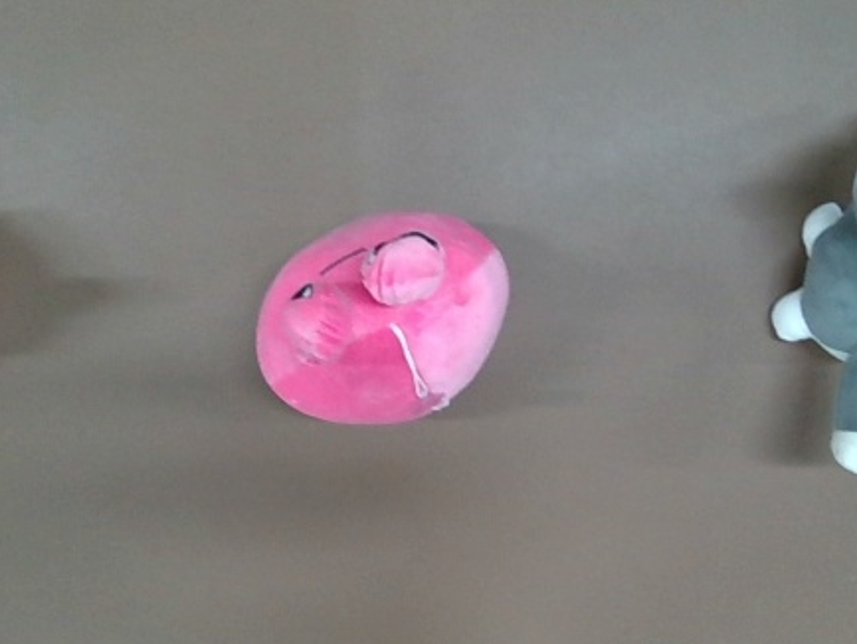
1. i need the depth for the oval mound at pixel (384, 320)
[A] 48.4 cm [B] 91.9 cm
[A] 48.4 cm
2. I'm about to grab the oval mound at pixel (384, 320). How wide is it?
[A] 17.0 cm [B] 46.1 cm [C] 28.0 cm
[A] 17.0 cm
